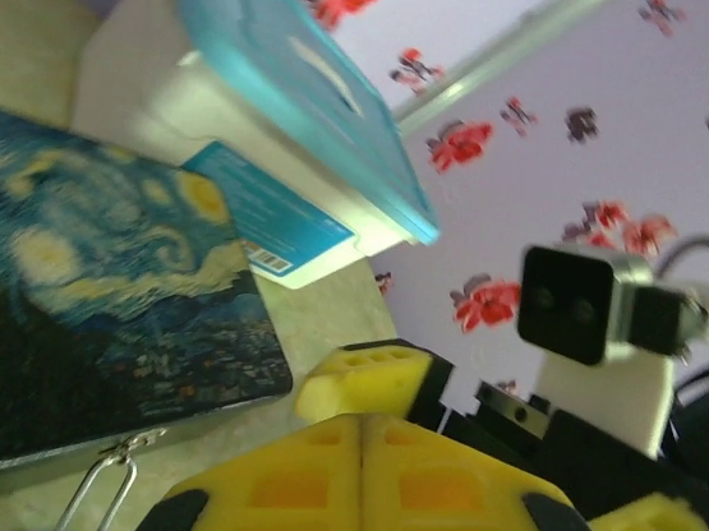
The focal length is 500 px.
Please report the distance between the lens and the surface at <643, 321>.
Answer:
About 17.4 centimeters.
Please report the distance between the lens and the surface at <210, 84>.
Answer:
About 31.5 centimeters.
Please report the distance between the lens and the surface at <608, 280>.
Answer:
About 17.5 centimeters.
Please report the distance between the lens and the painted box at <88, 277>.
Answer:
About 25.0 centimeters.
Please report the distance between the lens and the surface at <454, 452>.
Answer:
About 7.5 centimeters.
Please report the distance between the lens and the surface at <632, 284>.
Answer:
About 17.3 centimeters.
